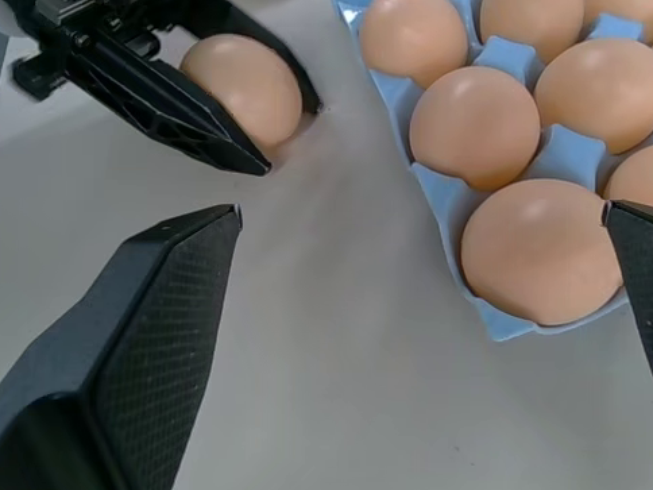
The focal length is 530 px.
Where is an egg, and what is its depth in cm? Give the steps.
Position in the image: (536, 249)
Edge pixels: (519, 182), (555, 325)
Size in pixels = sqrt((555 - 519)^2 + (325 - 182)^2) = 147 px
True size: about 4.0 cm
Depth = focal length * true size / size in pixels = 530 * 4.0 / 147 = 14.4 cm
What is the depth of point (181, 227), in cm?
8.3
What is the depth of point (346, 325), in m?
0.166
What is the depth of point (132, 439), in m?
0.061
